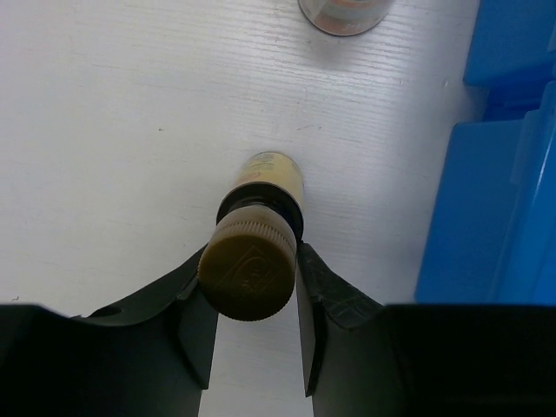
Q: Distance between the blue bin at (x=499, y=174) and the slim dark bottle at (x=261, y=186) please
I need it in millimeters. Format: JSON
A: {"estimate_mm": 109}
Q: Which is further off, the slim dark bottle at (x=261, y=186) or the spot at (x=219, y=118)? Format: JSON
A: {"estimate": "spot at (x=219, y=118)"}
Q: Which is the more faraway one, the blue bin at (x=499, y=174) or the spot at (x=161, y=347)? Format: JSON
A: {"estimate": "blue bin at (x=499, y=174)"}
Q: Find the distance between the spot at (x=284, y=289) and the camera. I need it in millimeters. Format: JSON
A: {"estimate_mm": 104}
